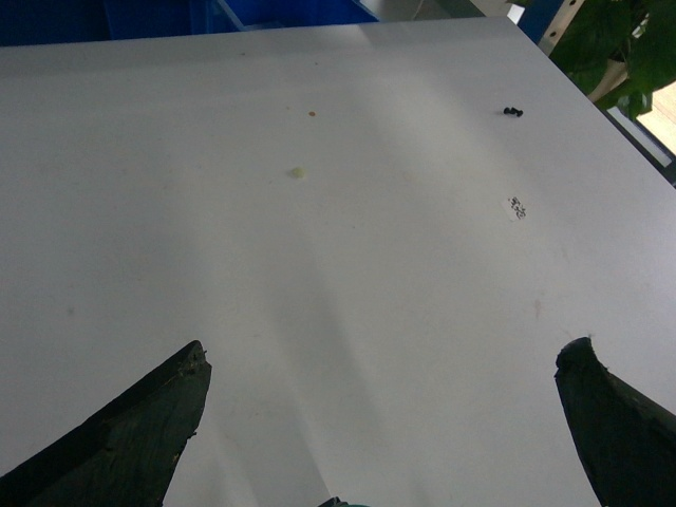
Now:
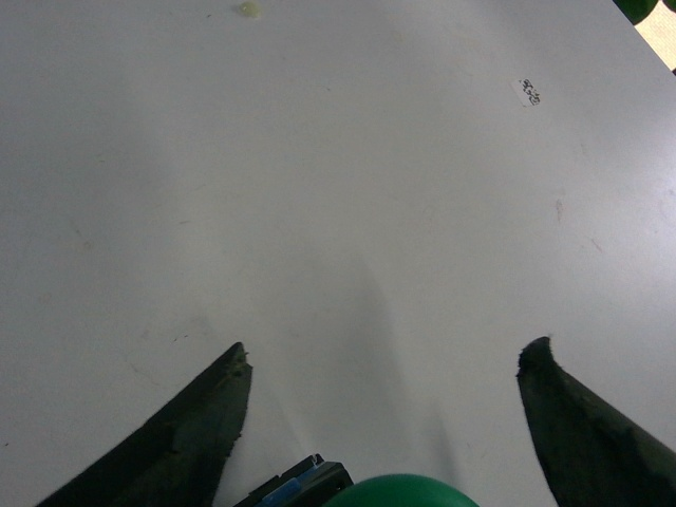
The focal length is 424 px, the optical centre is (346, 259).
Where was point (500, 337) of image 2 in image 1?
[480, 414]
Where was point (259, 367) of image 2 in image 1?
[302, 435]
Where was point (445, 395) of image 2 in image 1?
[434, 458]
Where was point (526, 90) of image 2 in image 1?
[514, 206]
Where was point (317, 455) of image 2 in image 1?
[336, 497]
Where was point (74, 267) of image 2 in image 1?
hidden
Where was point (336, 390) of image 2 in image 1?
[354, 452]
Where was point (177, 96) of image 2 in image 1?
[250, 245]
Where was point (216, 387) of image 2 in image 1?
on the gripper
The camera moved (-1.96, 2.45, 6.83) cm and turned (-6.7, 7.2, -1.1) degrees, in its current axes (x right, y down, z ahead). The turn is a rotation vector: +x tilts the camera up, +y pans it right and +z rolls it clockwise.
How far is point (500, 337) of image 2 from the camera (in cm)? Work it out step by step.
Match in image 1: (480, 414)
Lens distortion: small
Without the rotation = (480, 414) rotated by (6.7, -7.2, 1.1) degrees = (417, 358)
Disparity in x = 417 - 500 = -83 px
Pixels from centre = 417 - 346 = 71 px
Depth = (focal length · move right - pixels from centre · move ahead) / disparity = (424 · (-1.96) - 71 · 6.83) / (-83) = (-831.04 - 484.93) / (-83) = -1315.97 / (-83) = 15.9 cm
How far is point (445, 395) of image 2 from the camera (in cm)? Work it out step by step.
Match in image 1: (434, 458)
Lens distortion: small
Without the rotation = (434, 458) rotated by (6.7, -7.2, 1.1) degrees = (374, 399)
Disparity in x = 374 - 445 = -71 px
Pixels from centre = 374 - 346 = 28 px
Depth = (focal length · move right - pixels from centre · move ahead) / disparity = (424 · (-1.96) - 28 · 6.83) / (-71) = (-831.04 - 191.24) / (-71) = -1022.28 / (-71) = 14.4 cm
